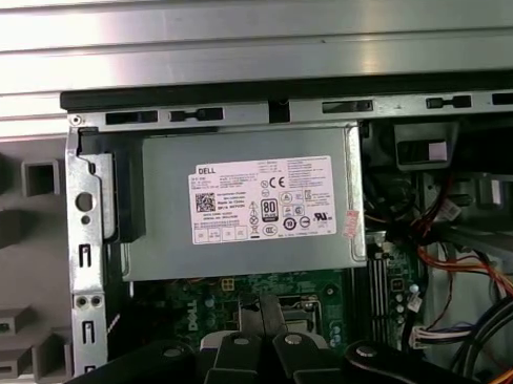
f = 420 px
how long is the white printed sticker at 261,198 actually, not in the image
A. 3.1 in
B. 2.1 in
A. 3.1 in

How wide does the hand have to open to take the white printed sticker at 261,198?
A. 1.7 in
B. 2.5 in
A. 1.7 in

